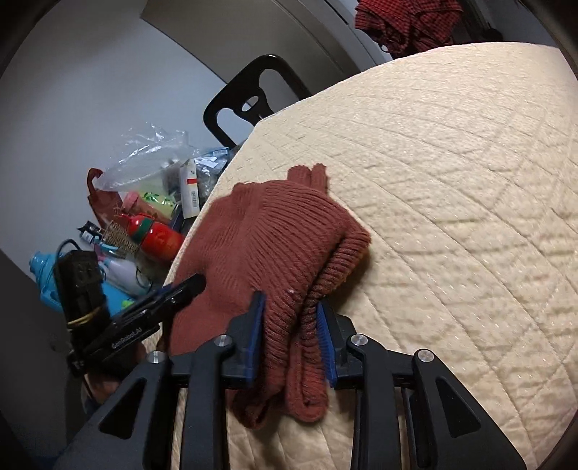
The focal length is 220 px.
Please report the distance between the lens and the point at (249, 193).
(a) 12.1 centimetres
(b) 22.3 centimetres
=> b
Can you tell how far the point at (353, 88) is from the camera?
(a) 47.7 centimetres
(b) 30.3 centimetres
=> b
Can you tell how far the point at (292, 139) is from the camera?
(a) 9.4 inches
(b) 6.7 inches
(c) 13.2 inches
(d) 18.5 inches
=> c
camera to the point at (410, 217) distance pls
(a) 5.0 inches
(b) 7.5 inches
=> a
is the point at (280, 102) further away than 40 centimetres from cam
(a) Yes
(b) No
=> a
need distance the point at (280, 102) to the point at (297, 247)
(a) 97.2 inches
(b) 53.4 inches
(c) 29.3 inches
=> c
